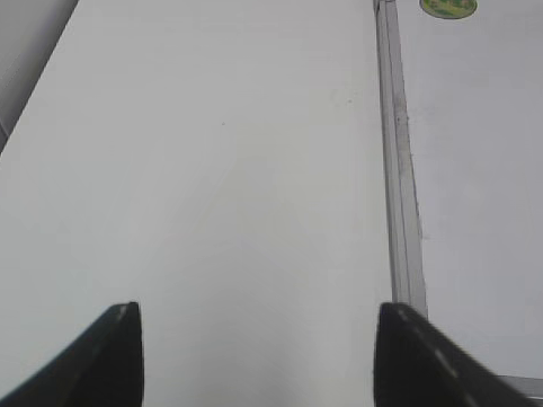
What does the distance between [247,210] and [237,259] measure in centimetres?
4.6

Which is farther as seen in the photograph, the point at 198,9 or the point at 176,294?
the point at 198,9

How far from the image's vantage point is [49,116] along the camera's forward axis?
0.509 m

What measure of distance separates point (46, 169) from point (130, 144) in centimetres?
7.4

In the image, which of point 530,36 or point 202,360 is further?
point 530,36

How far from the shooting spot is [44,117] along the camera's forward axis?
1.668 feet

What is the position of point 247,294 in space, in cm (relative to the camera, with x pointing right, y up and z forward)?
(-1.7, -6.4, 39.1)

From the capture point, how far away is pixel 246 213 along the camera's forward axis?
43.4 cm

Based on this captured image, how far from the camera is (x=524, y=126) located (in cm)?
47.9

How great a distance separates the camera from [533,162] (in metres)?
0.455

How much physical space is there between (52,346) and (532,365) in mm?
308

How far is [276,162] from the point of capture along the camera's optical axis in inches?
18.33

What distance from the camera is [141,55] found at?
1.839 feet

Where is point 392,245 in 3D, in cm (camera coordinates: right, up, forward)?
(8.8, -3.0, 41.2)

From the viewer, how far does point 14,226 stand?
1.419 feet

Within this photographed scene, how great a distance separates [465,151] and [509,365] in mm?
179

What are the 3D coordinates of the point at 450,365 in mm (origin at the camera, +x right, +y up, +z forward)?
(28, -26, 92)

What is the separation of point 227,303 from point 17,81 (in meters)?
0.348

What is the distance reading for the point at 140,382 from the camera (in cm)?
12.0

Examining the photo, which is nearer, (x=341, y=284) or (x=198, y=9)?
(x=341, y=284)

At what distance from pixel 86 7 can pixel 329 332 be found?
1.526 feet
